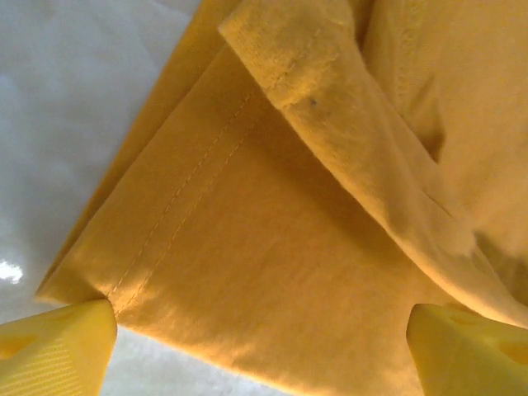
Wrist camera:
Q1. please estimate depth for the cloth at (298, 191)
[millimetres] Roughly is fine.
A1. 114 mm.

Q2. on the wrist cam picture how far up or down is the cloth from where the fingers aim
[millimetres] Roughly is fine.
A2. Up by 25 mm.

Q3. right shift needed to reach the cloth?
A3. Yes.

